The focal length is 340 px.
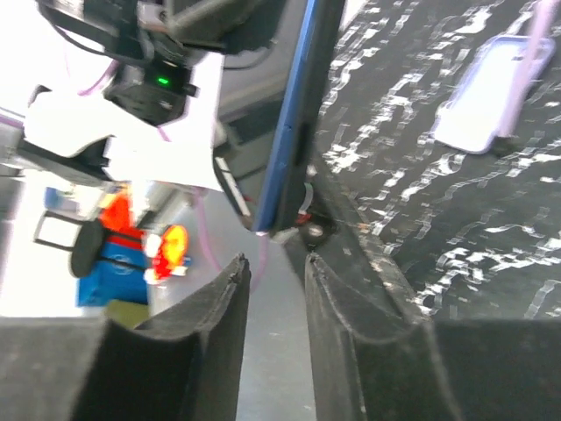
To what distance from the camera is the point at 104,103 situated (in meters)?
0.357

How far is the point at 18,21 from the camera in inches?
21.40

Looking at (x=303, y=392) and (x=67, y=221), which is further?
(x=67, y=221)

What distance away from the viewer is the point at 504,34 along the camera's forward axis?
44.0 centimetres

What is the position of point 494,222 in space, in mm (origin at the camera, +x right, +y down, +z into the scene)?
(247, 10, 393)

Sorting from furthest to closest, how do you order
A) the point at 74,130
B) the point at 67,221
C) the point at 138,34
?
the point at 67,221 → the point at 74,130 → the point at 138,34

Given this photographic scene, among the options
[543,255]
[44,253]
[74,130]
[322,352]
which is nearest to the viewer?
[322,352]

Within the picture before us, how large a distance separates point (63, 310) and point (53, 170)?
2.144m

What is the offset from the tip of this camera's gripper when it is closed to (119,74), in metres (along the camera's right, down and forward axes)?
(-0.142, -0.143, 0.154)

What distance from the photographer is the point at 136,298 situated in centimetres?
230.3

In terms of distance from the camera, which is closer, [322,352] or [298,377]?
[322,352]

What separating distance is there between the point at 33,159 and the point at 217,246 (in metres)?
0.407

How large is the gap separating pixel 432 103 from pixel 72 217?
1.930 metres

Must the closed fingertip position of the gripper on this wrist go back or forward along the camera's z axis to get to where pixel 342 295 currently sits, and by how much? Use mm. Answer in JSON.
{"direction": "back", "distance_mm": 53}

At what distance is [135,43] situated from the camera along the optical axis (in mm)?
254

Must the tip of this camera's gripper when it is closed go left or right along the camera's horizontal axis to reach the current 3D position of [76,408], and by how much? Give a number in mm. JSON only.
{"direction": "left", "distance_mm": 16}

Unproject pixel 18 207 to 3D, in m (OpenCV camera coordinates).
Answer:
(-1.850, -0.046, 2.397)

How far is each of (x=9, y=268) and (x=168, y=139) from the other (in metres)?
2.212

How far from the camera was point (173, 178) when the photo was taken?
0.508m

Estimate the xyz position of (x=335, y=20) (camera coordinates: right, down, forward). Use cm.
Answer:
(1.8, -6.5, 11.4)

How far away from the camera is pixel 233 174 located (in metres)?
0.186

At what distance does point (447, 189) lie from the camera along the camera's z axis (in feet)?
1.448

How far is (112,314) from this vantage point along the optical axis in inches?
85.29

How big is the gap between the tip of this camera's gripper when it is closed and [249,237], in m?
0.557

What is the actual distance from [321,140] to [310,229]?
168 millimetres

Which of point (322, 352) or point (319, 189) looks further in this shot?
point (319, 189)

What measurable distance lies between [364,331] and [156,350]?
1.58 inches
